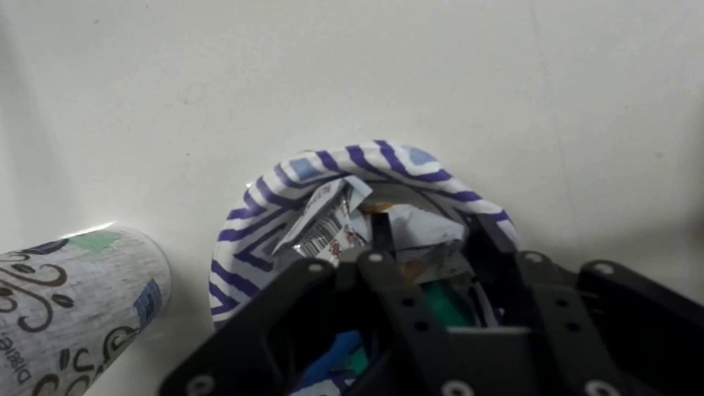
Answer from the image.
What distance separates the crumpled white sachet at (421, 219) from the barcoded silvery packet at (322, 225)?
Approximately 4.3 cm.
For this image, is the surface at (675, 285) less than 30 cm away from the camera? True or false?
True.
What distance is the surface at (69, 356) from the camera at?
Approximately 15.7 cm.
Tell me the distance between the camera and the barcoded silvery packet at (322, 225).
Approximately 17.7 cm.
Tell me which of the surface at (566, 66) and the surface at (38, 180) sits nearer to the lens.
The surface at (566, 66).
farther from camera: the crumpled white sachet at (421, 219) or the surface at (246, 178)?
The surface at (246, 178).
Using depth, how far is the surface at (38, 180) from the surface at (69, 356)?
Approximately 12.8 cm.
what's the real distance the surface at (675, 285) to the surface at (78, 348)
Approximately 27.3 cm.
